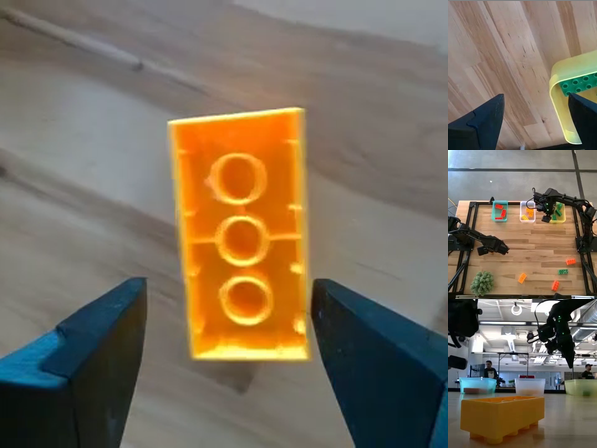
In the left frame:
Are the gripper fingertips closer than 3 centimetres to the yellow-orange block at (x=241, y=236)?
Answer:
yep
